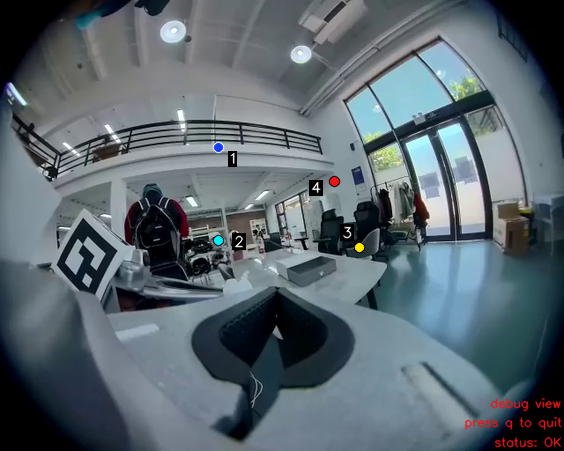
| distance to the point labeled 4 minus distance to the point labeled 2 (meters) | 1.52 |
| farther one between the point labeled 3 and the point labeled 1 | point labeled 1 |
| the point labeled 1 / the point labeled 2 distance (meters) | 1.80 |
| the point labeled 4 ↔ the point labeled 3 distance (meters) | 3.21 |
